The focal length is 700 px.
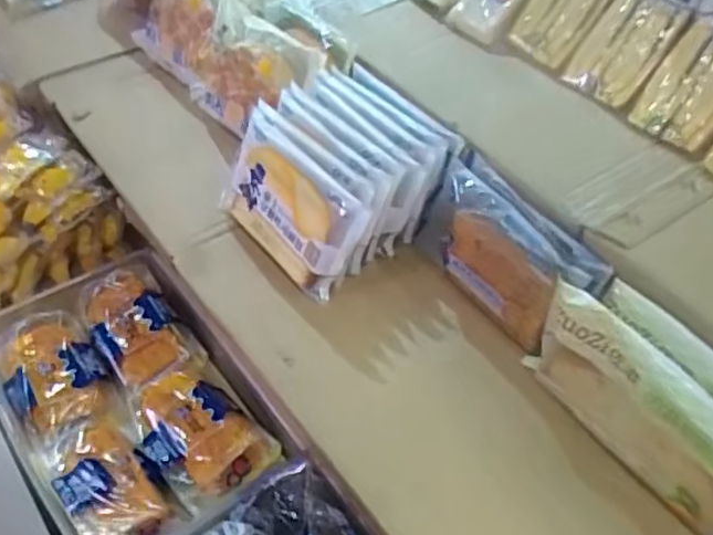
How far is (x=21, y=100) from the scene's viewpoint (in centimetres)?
75.7

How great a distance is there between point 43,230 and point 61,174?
64 mm

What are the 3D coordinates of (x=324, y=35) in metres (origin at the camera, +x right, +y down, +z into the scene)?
(-0.032, -0.215, 0.656)

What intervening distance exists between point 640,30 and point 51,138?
1.881 ft

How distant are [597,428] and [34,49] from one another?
77.9 centimetres

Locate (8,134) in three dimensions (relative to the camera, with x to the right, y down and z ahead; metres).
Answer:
(-0.371, -0.141, 0.714)

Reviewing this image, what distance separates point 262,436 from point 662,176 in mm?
401

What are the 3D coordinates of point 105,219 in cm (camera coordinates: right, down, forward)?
(-27.8, -5.3, 74.8)

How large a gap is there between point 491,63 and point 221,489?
475 millimetres

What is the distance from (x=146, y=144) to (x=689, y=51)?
0.499 meters

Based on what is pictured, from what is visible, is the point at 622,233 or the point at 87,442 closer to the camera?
the point at 622,233

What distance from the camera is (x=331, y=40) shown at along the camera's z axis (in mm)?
649

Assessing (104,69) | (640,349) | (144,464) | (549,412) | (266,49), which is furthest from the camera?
(104,69)

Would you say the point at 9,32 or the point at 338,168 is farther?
the point at 9,32

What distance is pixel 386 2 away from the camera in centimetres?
74.0

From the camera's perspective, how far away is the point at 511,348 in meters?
0.579

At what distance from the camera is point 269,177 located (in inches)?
23.28

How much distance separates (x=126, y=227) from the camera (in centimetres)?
77.4

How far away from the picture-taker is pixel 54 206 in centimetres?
69.8

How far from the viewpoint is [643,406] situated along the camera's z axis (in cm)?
47.9

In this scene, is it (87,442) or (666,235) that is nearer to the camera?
(666,235)

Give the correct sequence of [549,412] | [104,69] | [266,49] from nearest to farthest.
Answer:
[549,412], [266,49], [104,69]

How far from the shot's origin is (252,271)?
1.992 feet
